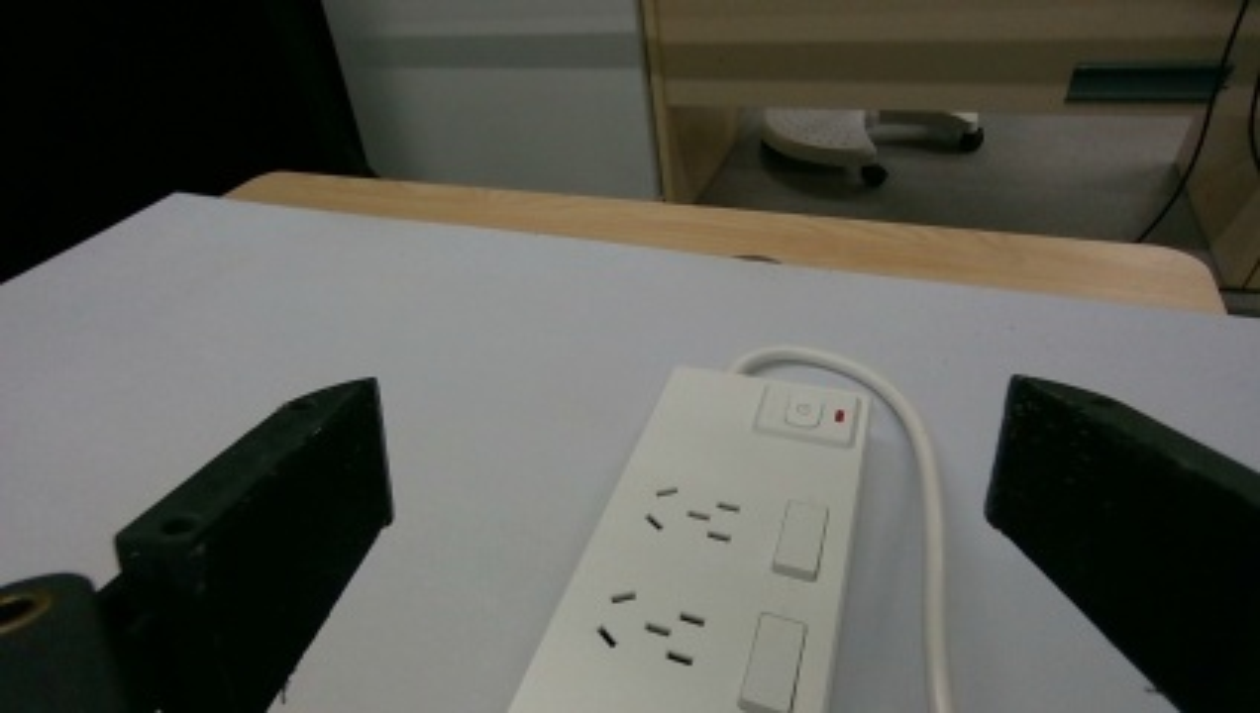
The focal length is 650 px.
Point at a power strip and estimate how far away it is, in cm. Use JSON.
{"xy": [693, 631], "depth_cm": 19.5}
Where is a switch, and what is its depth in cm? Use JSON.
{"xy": [780, 661], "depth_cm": 18.5}
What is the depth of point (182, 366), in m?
0.384
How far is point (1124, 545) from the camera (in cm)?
7.4
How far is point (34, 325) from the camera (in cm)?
44.9
